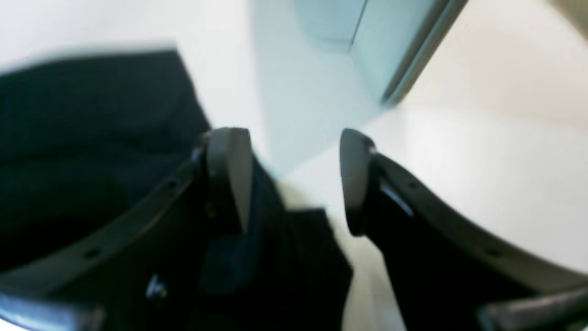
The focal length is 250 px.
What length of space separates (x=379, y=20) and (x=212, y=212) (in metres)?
0.264

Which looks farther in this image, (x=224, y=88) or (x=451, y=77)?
(x=451, y=77)

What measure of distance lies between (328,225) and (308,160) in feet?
0.179

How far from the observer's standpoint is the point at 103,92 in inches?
8.03

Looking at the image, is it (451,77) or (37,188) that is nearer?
(37,188)

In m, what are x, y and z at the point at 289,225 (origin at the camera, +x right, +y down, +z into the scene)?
(-0.004, 0.039, 0.167)

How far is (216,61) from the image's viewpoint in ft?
0.831

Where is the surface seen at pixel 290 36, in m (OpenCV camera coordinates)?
(-0.005, -0.157, 0.306)

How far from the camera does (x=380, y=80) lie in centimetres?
27.1

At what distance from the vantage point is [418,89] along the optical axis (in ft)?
0.954

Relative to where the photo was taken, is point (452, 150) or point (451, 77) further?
point (451, 77)

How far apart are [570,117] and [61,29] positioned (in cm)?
60.1

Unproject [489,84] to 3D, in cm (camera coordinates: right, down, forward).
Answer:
(25.8, -10.8, 33.1)

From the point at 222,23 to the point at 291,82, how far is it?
0.404 ft

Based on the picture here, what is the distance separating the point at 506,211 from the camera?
0.684 feet

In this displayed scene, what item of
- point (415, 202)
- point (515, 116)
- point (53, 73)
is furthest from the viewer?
point (515, 116)

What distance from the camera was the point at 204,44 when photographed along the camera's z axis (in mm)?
266

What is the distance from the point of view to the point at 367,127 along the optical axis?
0.237 metres

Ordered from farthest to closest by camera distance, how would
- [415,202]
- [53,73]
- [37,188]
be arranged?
[53,73] → [37,188] → [415,202]

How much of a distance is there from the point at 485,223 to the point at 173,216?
0.225m

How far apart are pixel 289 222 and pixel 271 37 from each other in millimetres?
230

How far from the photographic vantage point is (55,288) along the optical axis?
0.142ft

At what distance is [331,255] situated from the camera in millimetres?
160
